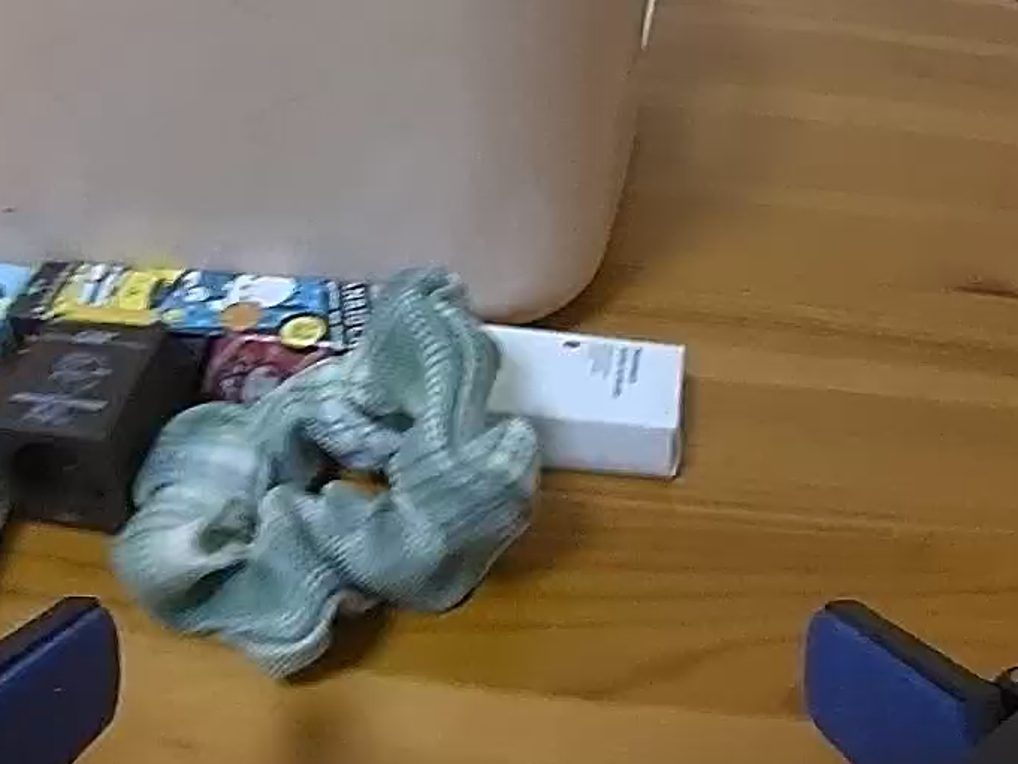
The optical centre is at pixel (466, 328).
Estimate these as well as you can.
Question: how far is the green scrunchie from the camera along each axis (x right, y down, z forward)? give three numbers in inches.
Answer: (-1.0, 1.1, 8.5)

